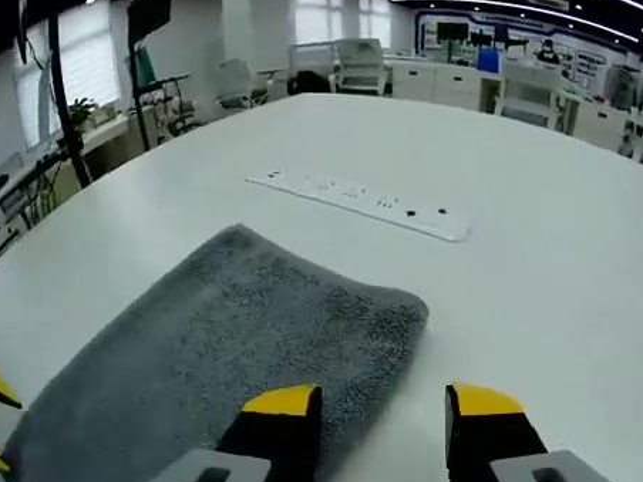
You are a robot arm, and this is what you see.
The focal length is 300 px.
How much distance lies between point 424,0 and the table at 586,263, point to point? [cm]
=> It's about 745.2 centimeters.
How far does the table at 586,263 lie from the point of view of this shot? [cm]
=> The depth is 20.0 centimeters.
How far would I have to move to get from point 360,196 to point 583,66 in a straight line? [cm]
=> Roughly 659.6 centimeters.
Estimate, in the real 3D scene, the distance from point 147,330 to point 461,250. [cm]
=> Best guess: 26.1 centimeters.
Point 541,68 is how far from point 305,125? [cm]
=> 232.6 centimeters or so.
Please tell me the depth of point 583,66 as seen from the camera. [cm]
=> Approximately 334.0 centimeters.
What distance separates point 147,330 from the camera? [cm]
=> Roughly 18.8 centimeters.
